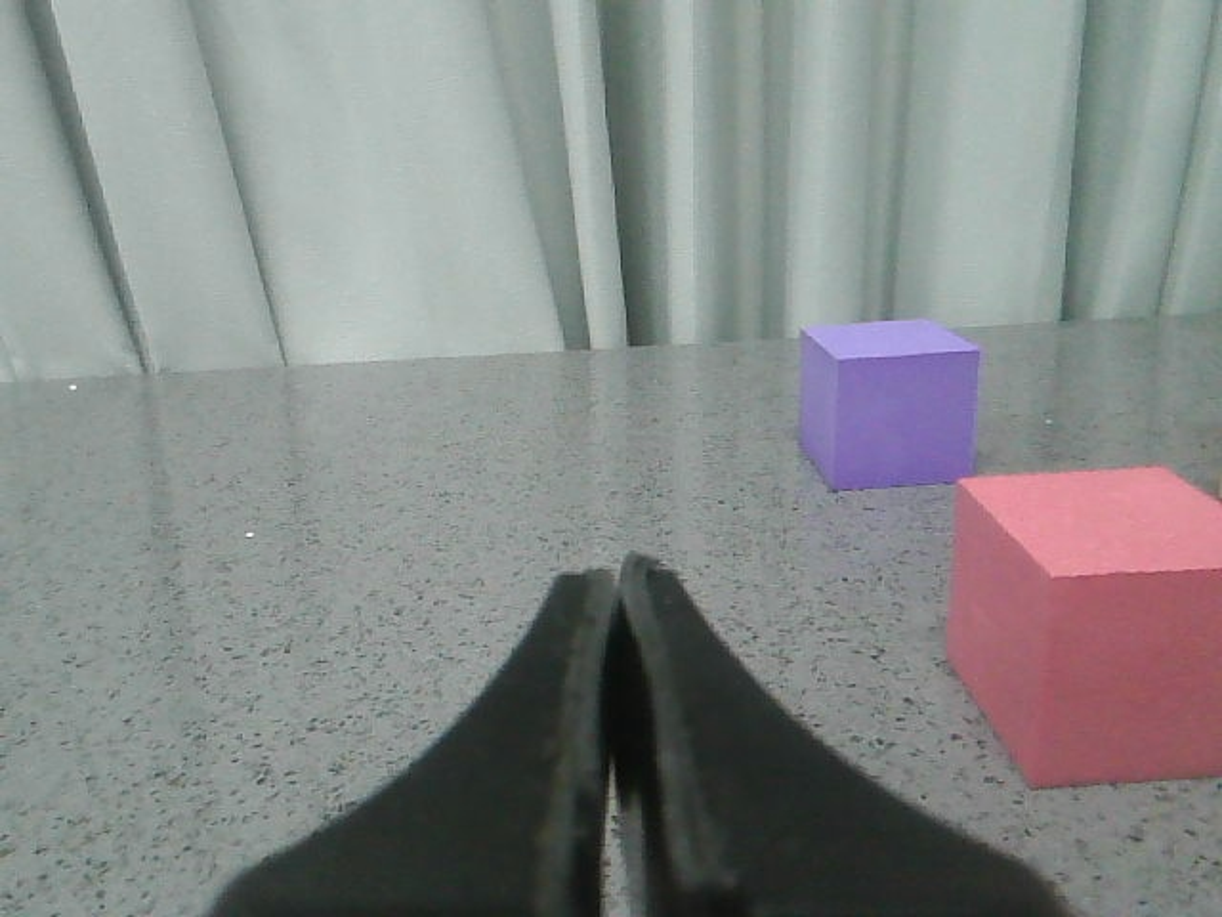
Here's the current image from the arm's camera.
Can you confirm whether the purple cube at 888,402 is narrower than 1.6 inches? No
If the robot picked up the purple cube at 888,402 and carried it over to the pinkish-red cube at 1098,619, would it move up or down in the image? Down
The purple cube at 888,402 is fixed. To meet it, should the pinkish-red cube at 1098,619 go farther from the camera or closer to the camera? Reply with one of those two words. Farther
